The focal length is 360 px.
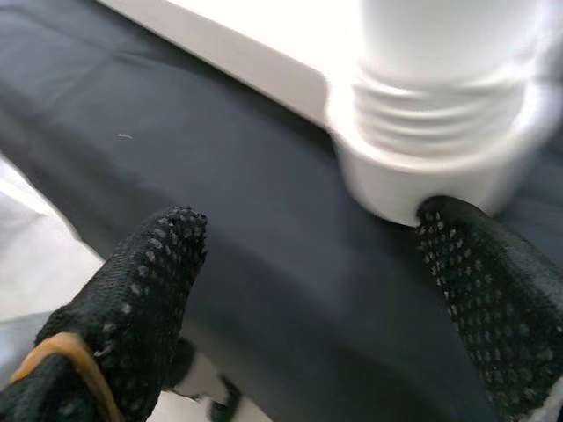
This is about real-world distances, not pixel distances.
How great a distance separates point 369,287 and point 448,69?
0.072 meters

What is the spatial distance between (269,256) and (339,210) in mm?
32

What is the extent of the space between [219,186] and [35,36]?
0.221 meters

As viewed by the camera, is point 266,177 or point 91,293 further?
point 266,177

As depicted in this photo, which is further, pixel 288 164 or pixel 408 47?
pixel 288 164

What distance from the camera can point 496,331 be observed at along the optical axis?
0.216 ft

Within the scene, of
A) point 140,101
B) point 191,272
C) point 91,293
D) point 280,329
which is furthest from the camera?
point 140,101

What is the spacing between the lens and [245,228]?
142 millimetres

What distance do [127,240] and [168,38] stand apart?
0.169 m

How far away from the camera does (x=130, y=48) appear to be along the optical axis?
22.0cm

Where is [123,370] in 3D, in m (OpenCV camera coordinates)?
(-0.026, 0.027, 0.058)

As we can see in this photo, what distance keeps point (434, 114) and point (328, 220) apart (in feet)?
0.219

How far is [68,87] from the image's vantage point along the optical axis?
217 mm

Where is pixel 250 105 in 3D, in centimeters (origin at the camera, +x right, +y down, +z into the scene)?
(-1.5, -4.8, 17.1)

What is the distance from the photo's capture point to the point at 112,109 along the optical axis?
0.196 m

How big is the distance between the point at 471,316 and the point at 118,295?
0.225 feet

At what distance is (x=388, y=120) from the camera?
0.256ft

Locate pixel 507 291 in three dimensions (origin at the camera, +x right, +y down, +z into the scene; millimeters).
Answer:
(41, 15, 64)

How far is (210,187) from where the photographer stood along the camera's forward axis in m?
0.155

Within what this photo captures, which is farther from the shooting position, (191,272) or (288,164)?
(288,164)

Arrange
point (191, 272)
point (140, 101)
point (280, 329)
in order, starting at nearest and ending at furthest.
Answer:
point (191, 272)
point (280, 329)
point (140, 101)

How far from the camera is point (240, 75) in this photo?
17.2 centimetres

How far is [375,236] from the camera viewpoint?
12.7cm
